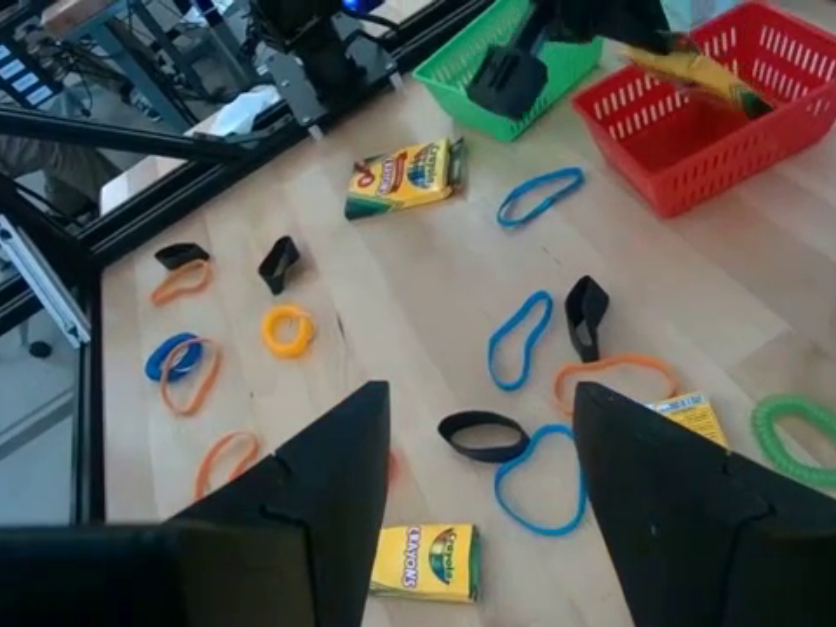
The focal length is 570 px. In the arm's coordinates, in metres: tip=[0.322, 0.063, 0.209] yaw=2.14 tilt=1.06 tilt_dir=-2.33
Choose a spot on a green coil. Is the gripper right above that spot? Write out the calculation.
Green coil: pixel (814, 436)
Going straight down, the gripper lands at: (638, 607)
Offset right in the picture: about 0.102 m
Offset up in the picture: about 0.072 m
Picture right, in the arm's axes = (cos(yaw), sin(yaw)) = (cos(2.14), sin(2.14)) = (-0.539, 0.842)
Picture up, in the arm's axes = (-sin(yaw), cos(yaw)) = (-0.842, -0.539)
Move = offset right * picture right + offset up * picture up = 0.102 * (-0.539, 0.842) + 0.072 * (-0.842, -0.539) = (-0.116, 0.047) m
New position = tip + move = (0.322, 0.063) + (-0.116, 0.047) = (0.206, 0.110) m
Distance to move = sqrt((-0.116)^2 + 0.047^2) = 0.125 m
Lined up (within 0.02 m)? 0.125 >= 0.02, so no
